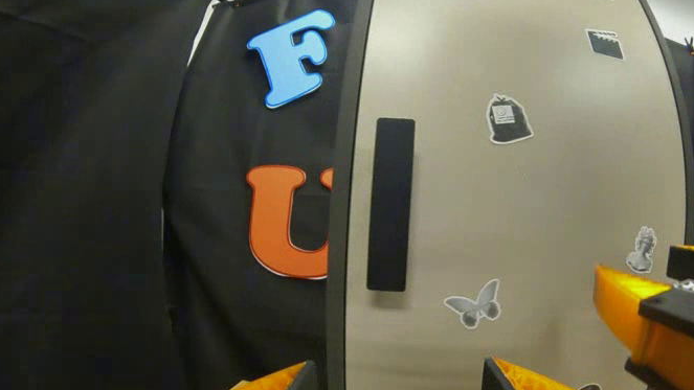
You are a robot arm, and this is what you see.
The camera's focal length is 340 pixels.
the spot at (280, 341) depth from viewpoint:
27.9 inches
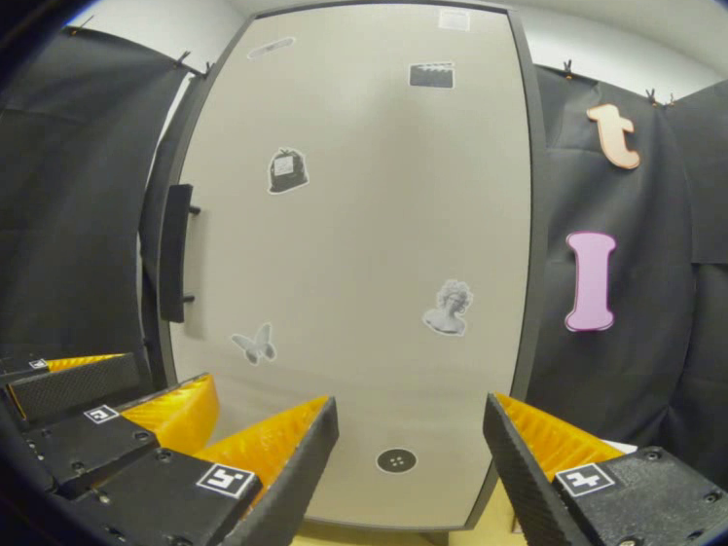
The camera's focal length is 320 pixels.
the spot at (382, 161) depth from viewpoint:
10.1 inches
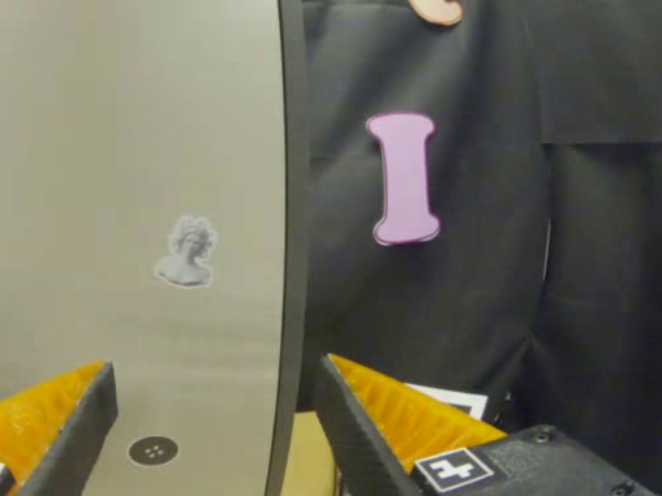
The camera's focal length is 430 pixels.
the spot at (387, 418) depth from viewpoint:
4.5 inches
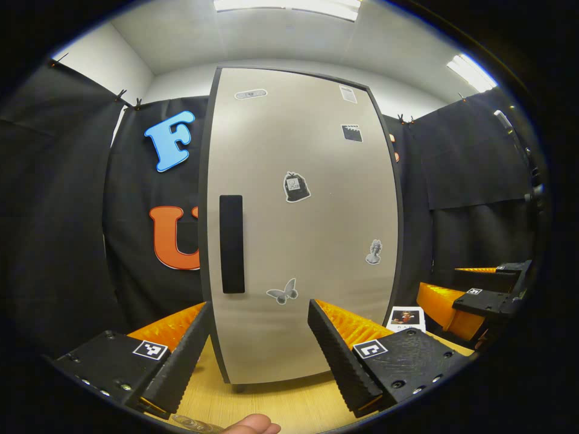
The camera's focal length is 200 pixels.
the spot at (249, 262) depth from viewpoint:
11.0 inches
